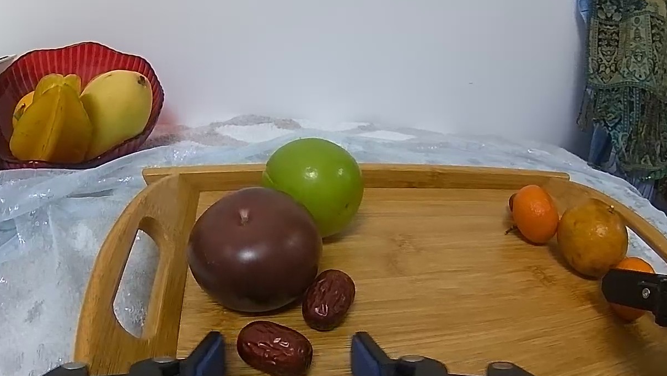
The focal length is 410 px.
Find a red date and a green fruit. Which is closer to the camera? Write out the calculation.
Red date: at (269, 347), depth ~ 15.9 cm
Green fruit: at (312, 170), depth ~ 22.4 cm
Depths: 15.9 < 22.4
Closer to the camera: red date
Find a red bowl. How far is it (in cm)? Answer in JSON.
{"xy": [86, 60], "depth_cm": 43.7}
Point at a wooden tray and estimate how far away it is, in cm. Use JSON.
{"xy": [453, 289], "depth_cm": 21.7}
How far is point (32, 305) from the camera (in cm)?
20.2
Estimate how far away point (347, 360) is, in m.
0.174
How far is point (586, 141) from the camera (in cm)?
65.2
